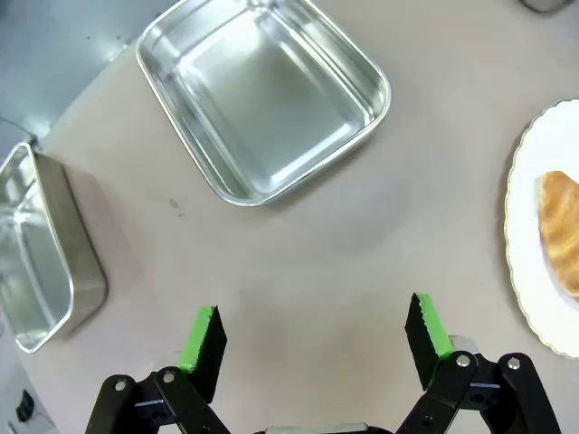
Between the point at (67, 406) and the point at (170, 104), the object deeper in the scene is the point at (67, 406).
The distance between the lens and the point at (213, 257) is 25.0 cm.
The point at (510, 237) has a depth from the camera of 19.9 cm.
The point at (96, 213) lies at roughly 27.3 cm from the camera.
